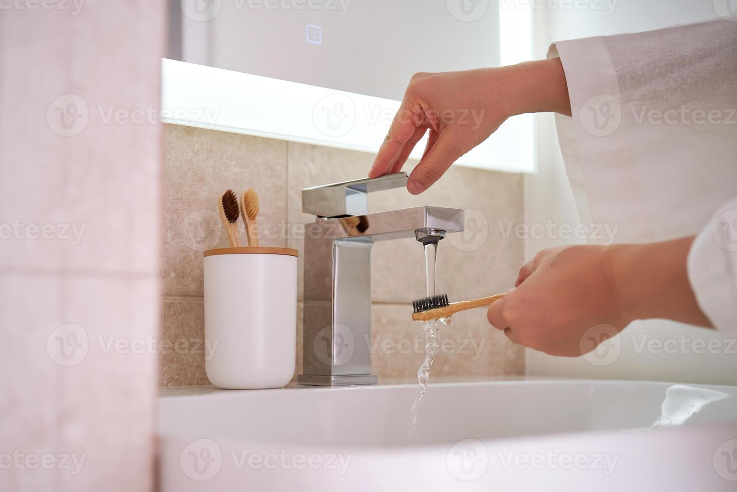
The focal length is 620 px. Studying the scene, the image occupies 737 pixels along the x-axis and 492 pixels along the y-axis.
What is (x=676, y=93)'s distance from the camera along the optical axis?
1.82ft

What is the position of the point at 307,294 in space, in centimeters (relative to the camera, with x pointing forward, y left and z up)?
(71, 7, -6)

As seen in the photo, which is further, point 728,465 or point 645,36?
point 645,36

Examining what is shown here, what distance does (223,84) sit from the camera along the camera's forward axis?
0.71 m

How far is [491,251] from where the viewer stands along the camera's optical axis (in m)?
0.94

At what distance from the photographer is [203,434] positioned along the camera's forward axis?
337 mm

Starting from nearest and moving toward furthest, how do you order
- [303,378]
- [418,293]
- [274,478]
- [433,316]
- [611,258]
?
[274,478]
[611,258]
[433,316]
[303,378]
[418,293]

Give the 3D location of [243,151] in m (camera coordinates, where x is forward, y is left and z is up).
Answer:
(0.74, 0.15, 0.11)

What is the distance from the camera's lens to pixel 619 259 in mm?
353

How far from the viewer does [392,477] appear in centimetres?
29

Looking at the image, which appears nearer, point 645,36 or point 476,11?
point 645,36

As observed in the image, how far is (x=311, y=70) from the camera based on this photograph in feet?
2.50

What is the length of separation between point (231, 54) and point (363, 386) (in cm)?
40

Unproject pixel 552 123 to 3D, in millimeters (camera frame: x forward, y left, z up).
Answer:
(964, -288, 191)

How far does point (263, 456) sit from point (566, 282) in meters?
0.22

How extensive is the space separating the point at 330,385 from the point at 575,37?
64 centimetres

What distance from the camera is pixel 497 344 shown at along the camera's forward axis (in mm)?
935

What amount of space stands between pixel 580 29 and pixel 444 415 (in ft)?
2.01

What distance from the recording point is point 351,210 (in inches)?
27.3

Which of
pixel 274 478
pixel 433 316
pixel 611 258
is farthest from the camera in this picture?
pixel 433 316

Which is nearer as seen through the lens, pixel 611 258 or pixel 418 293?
pixel 611 258

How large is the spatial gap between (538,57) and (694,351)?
51 centimetres

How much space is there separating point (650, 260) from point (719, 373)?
1.57ft
